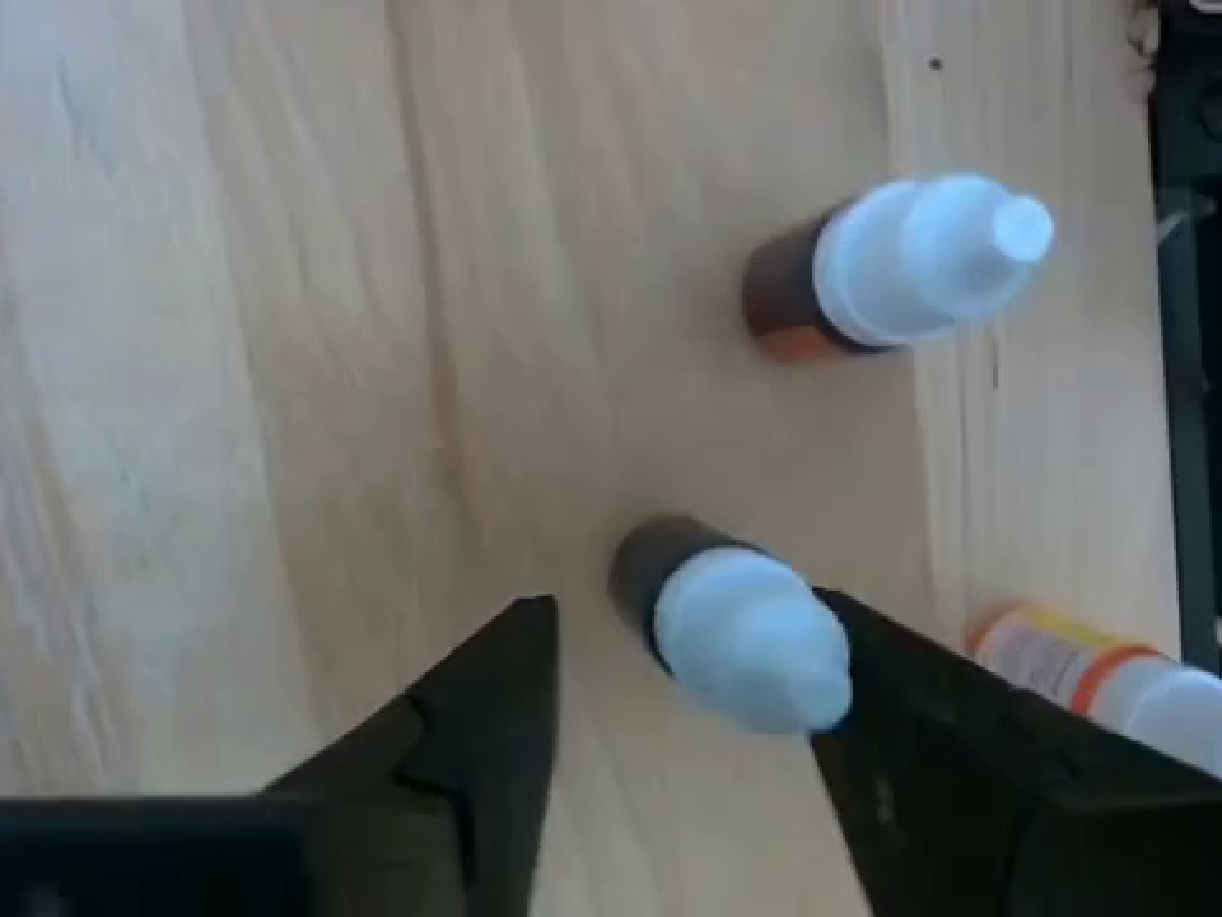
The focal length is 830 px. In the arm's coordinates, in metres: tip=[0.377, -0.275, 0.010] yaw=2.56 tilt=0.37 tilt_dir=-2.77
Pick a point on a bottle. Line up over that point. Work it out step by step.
Bottle: at (912, 263)
Spot straight below the gripper: (671, 610)
Error right in the image ≈ 0.015 m
Error up in the image ≈ 0.040 m
Image right, in the arm's axes = (cos(yaw), sin(yaw)) = (cos(2.56), sin(2.56)) = (-0.836, 0.549)
Image up, in the arm's axes = (-sin(yaw), cos(yaw)) = (-0.549, -0.836)
Move = error right × image right + error up × image up = 0.015 × (-0.836, 0.549) + 0.040 × (-0.549, -0.836) = (-0.035, -0.025) m
Goal = tip + move = (0.377, -0.275) + (-0.035, -0.025) = (0.342, -0.300) m
Distance to move = √((-0.035)² + (-0.025)²) = 0.043 m
Already lined up (within 0.02 m)? 0.043 ≥ 0.02, so no
